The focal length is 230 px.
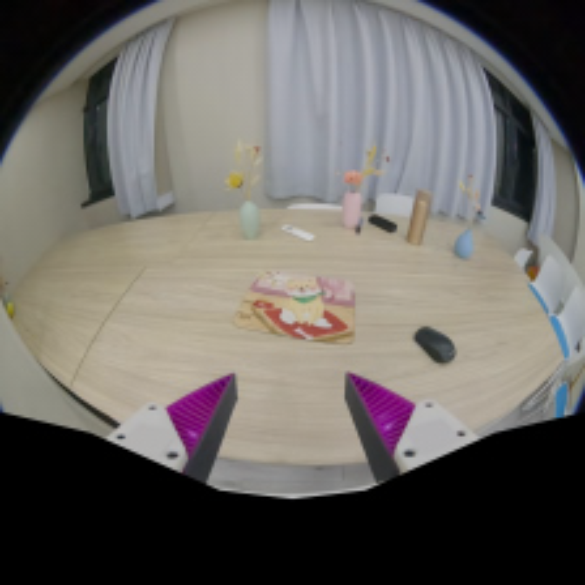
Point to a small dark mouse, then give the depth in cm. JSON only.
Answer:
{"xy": [434, 343], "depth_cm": 39.6}

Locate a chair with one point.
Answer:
[552, 306]

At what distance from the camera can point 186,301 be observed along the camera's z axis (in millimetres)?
531

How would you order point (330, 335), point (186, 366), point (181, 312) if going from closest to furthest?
point (186, 366)
point (330, 335)
point (181, 312)

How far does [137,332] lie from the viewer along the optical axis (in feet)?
1.458

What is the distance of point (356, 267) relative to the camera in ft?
2.131

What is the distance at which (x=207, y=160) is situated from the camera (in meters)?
1.212

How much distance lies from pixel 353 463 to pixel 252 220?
71.5 centimetres

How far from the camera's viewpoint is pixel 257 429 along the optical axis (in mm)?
307

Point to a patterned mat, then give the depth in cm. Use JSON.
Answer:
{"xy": [304, 306], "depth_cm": 52.1}

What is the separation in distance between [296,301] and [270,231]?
15.78 inches

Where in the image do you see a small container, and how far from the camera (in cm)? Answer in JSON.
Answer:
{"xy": [468, 241], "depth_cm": 66.0}

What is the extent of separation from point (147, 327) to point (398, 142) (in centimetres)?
156.2

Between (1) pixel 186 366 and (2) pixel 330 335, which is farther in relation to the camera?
(2) pixel 330 335

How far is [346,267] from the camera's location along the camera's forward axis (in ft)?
2.131

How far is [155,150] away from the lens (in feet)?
3.283

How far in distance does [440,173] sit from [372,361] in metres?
1.402

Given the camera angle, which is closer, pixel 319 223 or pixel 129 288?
pixel 129 288

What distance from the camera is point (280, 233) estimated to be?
81.5 centimetres

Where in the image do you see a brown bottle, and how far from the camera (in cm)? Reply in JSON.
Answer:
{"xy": [416, 215], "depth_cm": 70.8}

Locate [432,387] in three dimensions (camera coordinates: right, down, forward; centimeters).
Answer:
(26.6, 18.3, 34.7)

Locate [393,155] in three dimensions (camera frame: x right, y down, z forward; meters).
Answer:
(0.617, -0.840, 1.123)

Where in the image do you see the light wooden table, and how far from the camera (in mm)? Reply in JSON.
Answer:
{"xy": [158, 314], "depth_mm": 493}
